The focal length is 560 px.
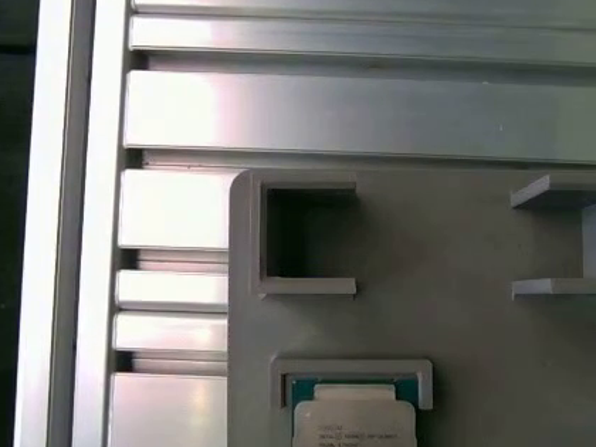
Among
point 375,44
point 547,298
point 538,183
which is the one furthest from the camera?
point 375,44

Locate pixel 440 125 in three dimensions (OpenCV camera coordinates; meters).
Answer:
(0.057, -0.039, 0.221)

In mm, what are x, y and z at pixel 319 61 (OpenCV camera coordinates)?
(9, -65, 231)

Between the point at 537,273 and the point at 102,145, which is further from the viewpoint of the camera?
the point at 102,145

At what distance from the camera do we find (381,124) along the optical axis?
0.223 meters

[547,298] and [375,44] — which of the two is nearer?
[547,298]

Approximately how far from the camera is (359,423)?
191 millimetres

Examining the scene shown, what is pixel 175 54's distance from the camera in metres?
0.236

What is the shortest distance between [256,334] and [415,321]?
0.060 m

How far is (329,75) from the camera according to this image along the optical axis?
23.0 centimetres

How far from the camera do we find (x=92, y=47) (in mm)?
241

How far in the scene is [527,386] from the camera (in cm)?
20.2

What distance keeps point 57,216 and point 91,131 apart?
0.036 metres

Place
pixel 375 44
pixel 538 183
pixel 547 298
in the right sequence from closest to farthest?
1. pixel 538 183
2. pixel 547 298
3. pixel 375 44

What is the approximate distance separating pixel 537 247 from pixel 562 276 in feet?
0.048

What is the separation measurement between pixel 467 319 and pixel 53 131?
0.583ft

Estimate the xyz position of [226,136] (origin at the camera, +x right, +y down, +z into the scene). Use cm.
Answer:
(-2.8, -3.4, 22.8)

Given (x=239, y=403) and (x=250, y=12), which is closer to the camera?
(x=239, y=403)

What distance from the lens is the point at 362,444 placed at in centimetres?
19.0

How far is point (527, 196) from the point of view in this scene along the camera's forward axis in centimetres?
19.3

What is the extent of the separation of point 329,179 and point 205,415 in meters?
0.106

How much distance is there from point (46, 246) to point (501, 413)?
187 millimetres

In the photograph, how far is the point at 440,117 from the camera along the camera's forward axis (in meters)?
0.222
